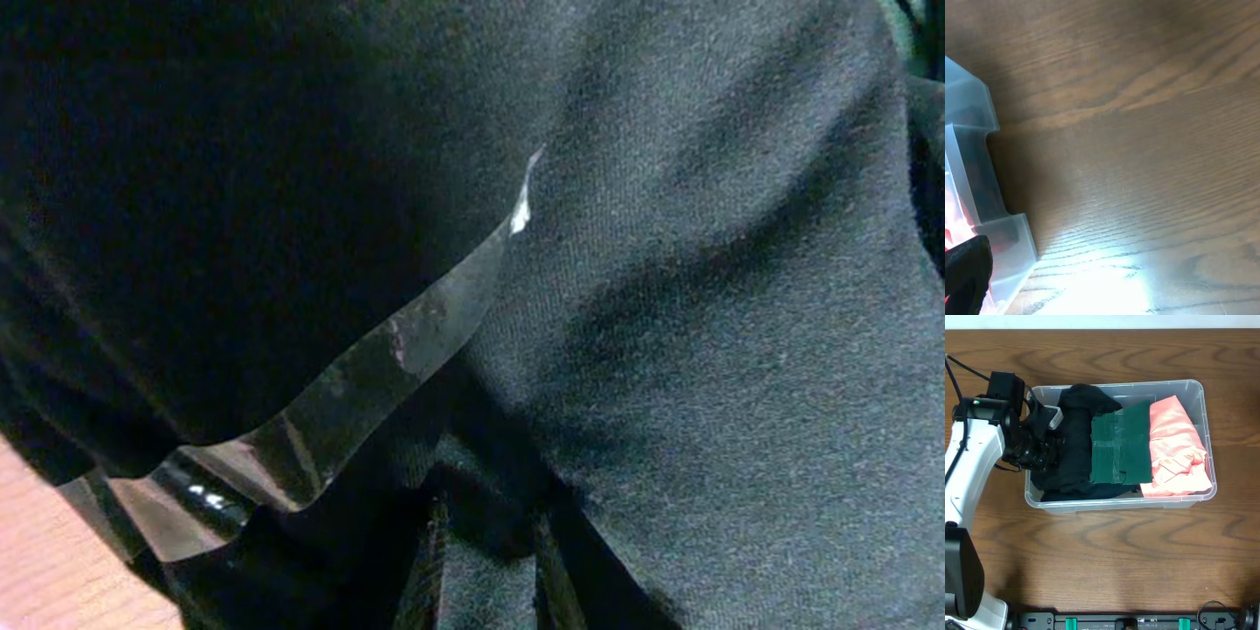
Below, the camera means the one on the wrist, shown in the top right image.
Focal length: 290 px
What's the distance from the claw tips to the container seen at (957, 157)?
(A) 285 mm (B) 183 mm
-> (B) 183 mm
